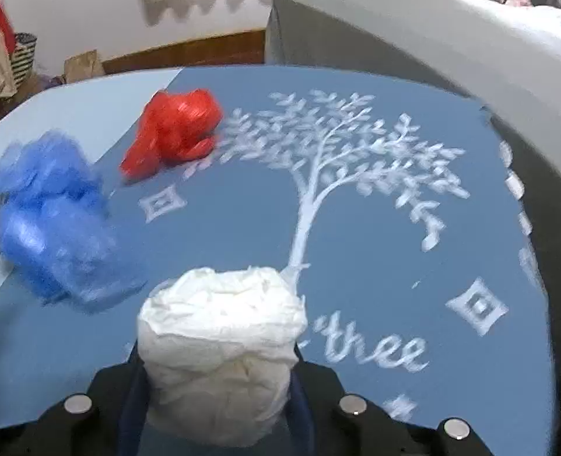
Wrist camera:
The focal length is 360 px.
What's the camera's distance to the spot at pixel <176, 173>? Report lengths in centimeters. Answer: around 23.4 centimeters
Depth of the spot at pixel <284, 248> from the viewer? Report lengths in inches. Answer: around 7.2 inches
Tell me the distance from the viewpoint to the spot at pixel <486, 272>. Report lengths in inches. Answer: around 6.6 inches
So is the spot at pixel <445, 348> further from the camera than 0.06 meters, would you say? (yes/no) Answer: yes
